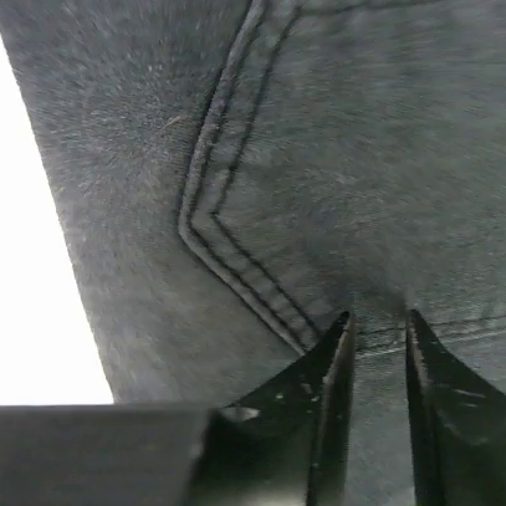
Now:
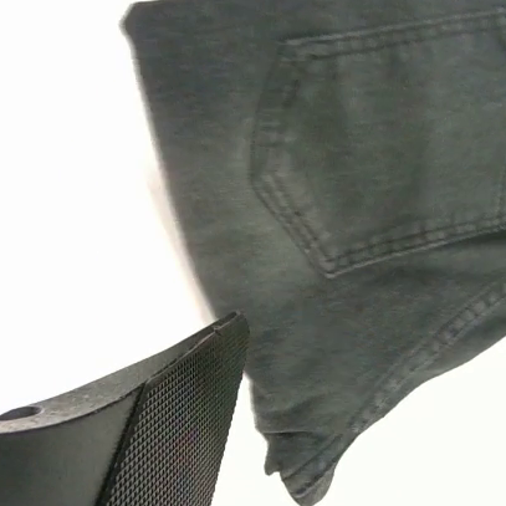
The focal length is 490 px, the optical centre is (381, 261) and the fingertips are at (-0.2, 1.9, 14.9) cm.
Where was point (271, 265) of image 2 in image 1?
[216, 357]
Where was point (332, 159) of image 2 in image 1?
[336, 190]
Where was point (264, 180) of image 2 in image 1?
[203, 224]
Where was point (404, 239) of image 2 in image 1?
[451, 324]
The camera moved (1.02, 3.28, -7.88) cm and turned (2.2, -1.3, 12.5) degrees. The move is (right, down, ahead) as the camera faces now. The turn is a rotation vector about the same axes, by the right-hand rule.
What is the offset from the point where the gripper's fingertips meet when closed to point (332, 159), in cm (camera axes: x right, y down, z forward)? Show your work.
Same point in image 1: (336, 190)
Lens distortion: small
With the camera's turn undone = (336, 190) rotated by (-2.2, 1.3, -12.5) degrees = (335, 219)
Parallax in y = 219 - 159 = 60 px
Pixels from centre = 219 - 261 = -42 px
Depth = (focal length · move down - pixels from centre · move ahead) / parallax = (490 · 3.28 - (-42) · (-7.88)) / 60 = (1607.2 - 330.96) / 60 = 1276.24 / 60 = 21.3 cm
Right of the camera = (x - centre x) · depth / focal length = (332 - 381) · 21.3 / 490 = -2.1 cm
Down from the camera = (y - centre y) · depth / focal length = (159 - 261) · 21.3 / 490 = -4.4 cm
From the fingertips = (right, down, depth) - fingertips = (-2.1, -4.4, 21.3) - (-0.2, 1.9, 14.9) = (-1.9, -6.3, 6.4) cm
Is that point where the fingertips would close? no
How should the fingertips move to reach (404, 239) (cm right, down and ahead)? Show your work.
Same point in image 1: (451, 324)
Lens distortion: small
With the camera's turn undone = (451, 324) rotated by (-2.2, 1.3, -12.5) degrees = (477, 325)
Parallax in y = 325 - 239 = 86 px
Pixels from centre = 325 - 261 = 64 px
Depth = (focal length · move down - pixels from centre · move ahead) / parallax = (490 · 3.28 - 64 · (-7.88)) / 86 = (1607.2 - (-504.32)) / 86 = 2111.52 / 86 = 24.6 cm
Right of the camera = (x - centre x) · depth / focal length = (404 - 381) · 24.6 / 490 = 1.2 cm
Down from the camera = (y - centre y) · depth / focal length = (239 - 261) · 24.6 / 490 = -1.1 cm
From the fingertips = (right, down, depth) - fingertips = (1.2, -1.1, 24.6) - (-0.2, 1.9, 14.9) = (1.4, -3.0, 9.7) cm
Is that point where the fingertips would close? no
